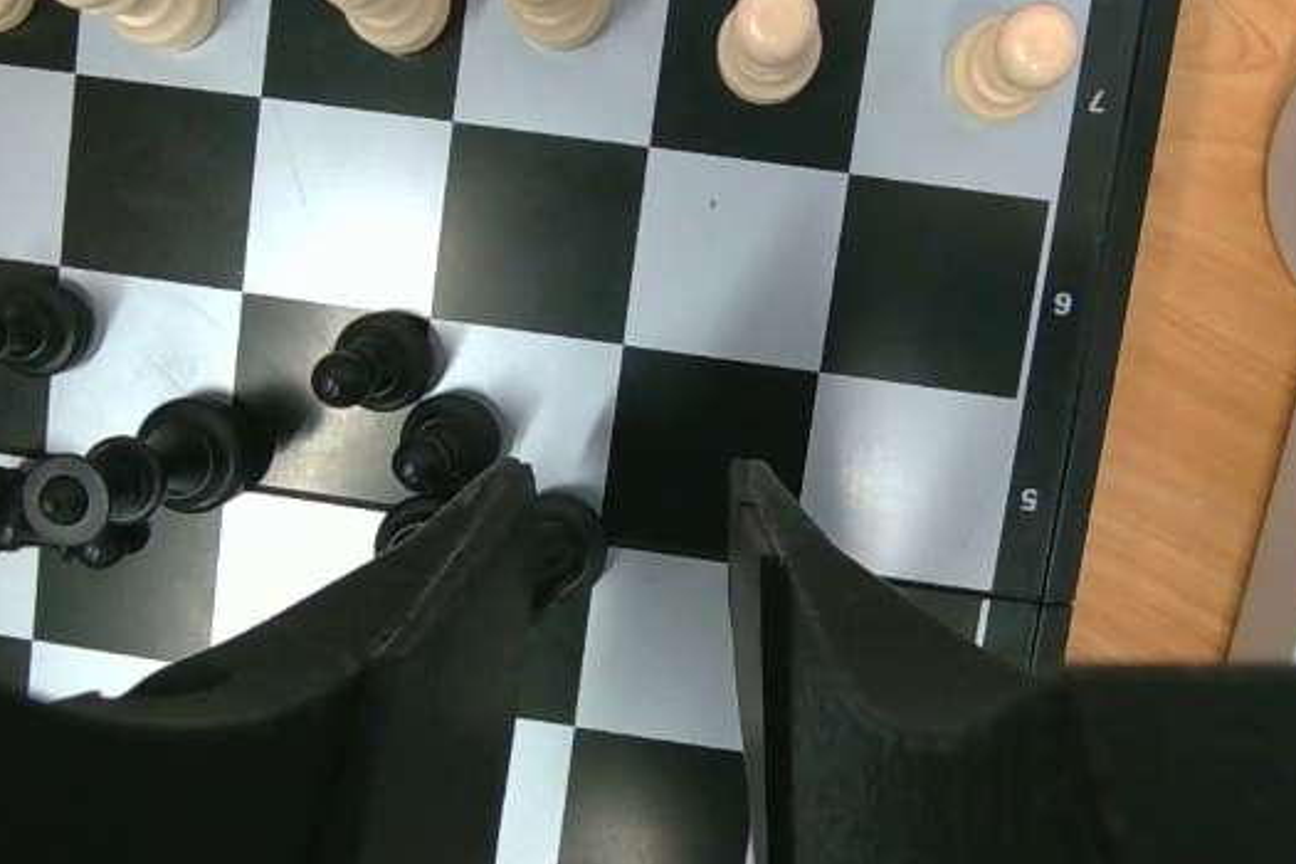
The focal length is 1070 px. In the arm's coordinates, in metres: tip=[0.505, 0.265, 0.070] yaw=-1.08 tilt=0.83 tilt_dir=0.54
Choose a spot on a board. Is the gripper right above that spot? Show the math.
Board: at (801, 287)
Spot straight below the gripper: (643, 459)
Offset right in the picture ≈ 0.025 m
Offset up in the picture ≈ 0.028 m
Picture right, in the arm's axes = (cos(yaw), sin(yaw)) = (cos(-1.08), sin(-1.08)) = (0.471, -0.882)
Picture up, in the arm's axes = (-sin(yaw), cos(yaw)) = (0.882, 0.471)
Move = offset right * picture right + offset up * picture up = 0.025 * (0.471, -0.882) + 0.028 * (0.882, 0.471) = (0.036, -0.009) m
New position = tip + move = (0.505, 0.265) + (0.036, -0.009) = (0.541, 0.256) m
Distance to move = sqrt(0.036^2 + (-0.009)^2) = 0.037 m
Lined up (within 0.02 m)? 0.037 >= 0.02, so no
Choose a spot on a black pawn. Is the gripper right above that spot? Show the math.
Black pawn: at (30, 336)
Spot straight below the gripper: (643, 459)
Offset right in the picture ≈ -0.096 m
Offset up in the picture ≈ 0.020 m
Picture right, in the arm's axes = (cos(yaw), sin(yaw)) = (cos(-1.08), sin(-1.08)) = (0.471, -0.882)
Picture up, in the arm's axes = (-sin(yaw), cos(yaw)) = (0.882, 0.471)
Move = offset right * picture right + offset up * picture up = -0.096 * (0.471, -0.882) + 0.020 * (0.882, 0.471) = (-0.028, 0.094) m
New position = tip + move = (0.505, 0.265) + (-0.028, 0.094) = (0.477, 0.359) m
Distance to move = sqrt((-0.028)^2 + 0.094^2) = 0.098 m
Lined up (within 0.02 m)? 0.098 >= 0.02, so no
